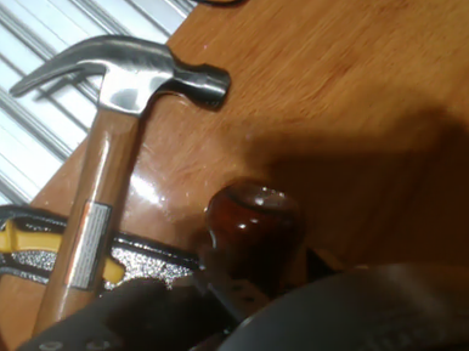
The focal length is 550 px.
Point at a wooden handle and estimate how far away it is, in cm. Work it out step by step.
Pixel: (102, 188)
Endpoints: (68, 221), (111, 233)
Size in the image = √((111 - 68)² + (233 - 221)²) = 45 px
True size ≈ 2.8 cm
Depth = focal length · true size / size in the image = 550 · 2.8 / 45 = 34.2 cm
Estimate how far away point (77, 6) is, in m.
0.397
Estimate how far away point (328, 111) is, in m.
0.386
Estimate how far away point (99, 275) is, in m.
0.349
